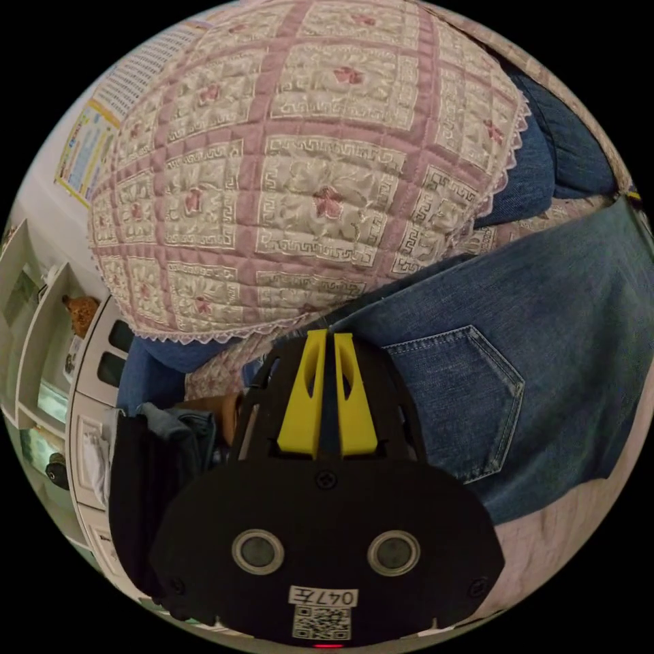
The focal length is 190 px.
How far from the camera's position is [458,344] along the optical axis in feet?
0.725

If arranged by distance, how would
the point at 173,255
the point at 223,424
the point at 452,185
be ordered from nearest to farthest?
the point at 452,185 → the point at 173,255 → the point at 223,424

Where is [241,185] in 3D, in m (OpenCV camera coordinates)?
(-0.123, -0.206, 0.205)

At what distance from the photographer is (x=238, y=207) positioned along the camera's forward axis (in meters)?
0.224

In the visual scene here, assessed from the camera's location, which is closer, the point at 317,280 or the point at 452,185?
the point at 452,185

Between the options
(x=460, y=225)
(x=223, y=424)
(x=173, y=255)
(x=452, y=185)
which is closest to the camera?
(x=452, y=185)

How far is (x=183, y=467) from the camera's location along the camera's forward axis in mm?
219

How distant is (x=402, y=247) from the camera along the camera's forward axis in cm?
26.0

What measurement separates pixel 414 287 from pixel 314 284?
0.163 metres

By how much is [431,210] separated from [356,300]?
0.638ft

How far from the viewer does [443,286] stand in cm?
25.6

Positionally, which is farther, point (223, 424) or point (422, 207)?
point (223, 424)

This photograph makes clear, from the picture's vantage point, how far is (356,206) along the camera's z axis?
220 mm

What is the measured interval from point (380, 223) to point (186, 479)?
0.507 metres

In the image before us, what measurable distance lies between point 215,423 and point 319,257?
37.5 centimetres

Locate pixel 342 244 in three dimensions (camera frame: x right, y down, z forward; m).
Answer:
(0.018, -0.128, 0.259)

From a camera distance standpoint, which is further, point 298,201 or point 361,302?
point 361,302

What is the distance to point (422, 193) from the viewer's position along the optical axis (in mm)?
198

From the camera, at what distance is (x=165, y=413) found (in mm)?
262

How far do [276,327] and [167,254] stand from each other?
0.922 feet

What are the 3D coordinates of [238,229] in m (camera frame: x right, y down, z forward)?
(-0.138, -0.156, 0.245)

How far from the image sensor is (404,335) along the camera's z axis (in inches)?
10.49

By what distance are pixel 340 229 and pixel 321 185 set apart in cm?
6.6
